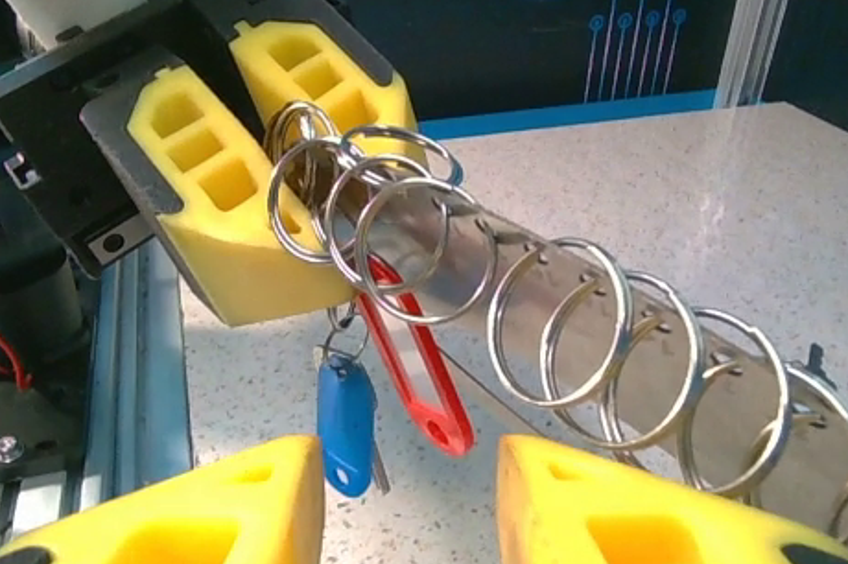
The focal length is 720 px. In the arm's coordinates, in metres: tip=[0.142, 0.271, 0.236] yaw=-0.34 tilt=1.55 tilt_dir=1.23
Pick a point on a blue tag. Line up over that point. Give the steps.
Blue tag: at (345, 386)
Going straight down, the gripper lands: below the picture
Offset right in the picture ≈ -0.015 m
Offset up in the picture ≈ 0.086 m
Picture right, in the arm's axes = (cos(yaw), sin(yaw)) = (cos(-0.34), sin(-0.34)) = (0.943, -0.333)
Picture up, in the arm's axes = (-sin(yaw), cos(yaw)) = (0.333, 0.943)
Move = offset right · picture right + offset up · picture up = -0.015 · (0.943, -0.333) + 0.086 · (0.333, 0.943) = (0.014, 0.086) m
Target = tip + move = (0.142, 0.271) + (0.014, 0.086) = (0.156, 0.357) m
Distance to move = √(0.014² + 0.086²) = 0.087 m
Lined up before the move (within 0.02 m)? 0.087 ≥ 0.02, so no
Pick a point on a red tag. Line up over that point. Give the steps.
Red tag: at (410, 354)
Going straight down, the gripper lands: below the picture
Offset right in the picture ≈ 0.001 m
Offset up in the picture ≈ 0.049 m
Picture right, in the arm's axes = (cos(yaw), sin(yaw)) = (cos(-0.34), sin(-0.34)) = (0.943, -0.333)
Picture up, in the arm's axes = (-sin(yaw), cos(yaw)) = (0.333, 0.943)
Move = offset right · picture right + offset up · picture up = 0.001 · (0.943, -0.333) + 0.049 · (0.333, 0.943) = (0.017, 0.046) m
Target = tip + move = (0.142, 0.271) + (0.017, 0.046) = (0.159, 0.317) m
Distance to move = √(0.017² + 0.046²) = 0.049 m
Lined up before the move (within 0.02 m)? 0.049 ≥ 0.02, so no
